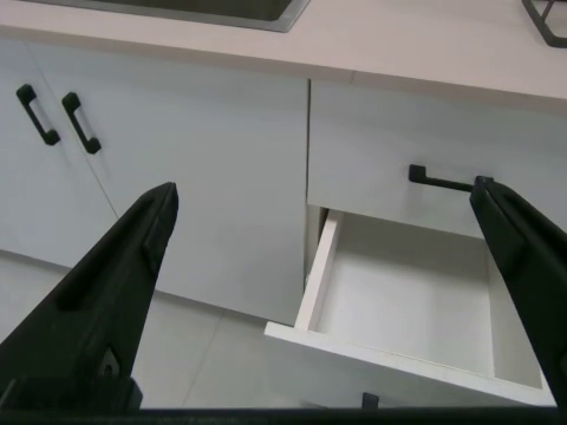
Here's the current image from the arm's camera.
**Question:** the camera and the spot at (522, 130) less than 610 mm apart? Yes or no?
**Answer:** yes

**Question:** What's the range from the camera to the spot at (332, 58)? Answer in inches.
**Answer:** That's 16.8 in.

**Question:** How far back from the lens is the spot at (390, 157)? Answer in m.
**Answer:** It's about 0.493 m away.

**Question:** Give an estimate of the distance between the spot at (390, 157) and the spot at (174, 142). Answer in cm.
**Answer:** Somewhere around 31.6 cm.

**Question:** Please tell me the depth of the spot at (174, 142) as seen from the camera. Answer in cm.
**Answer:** Depth: 58.7 cm.

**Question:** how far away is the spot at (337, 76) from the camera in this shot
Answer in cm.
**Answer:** Its depth is about 41.9 cm.

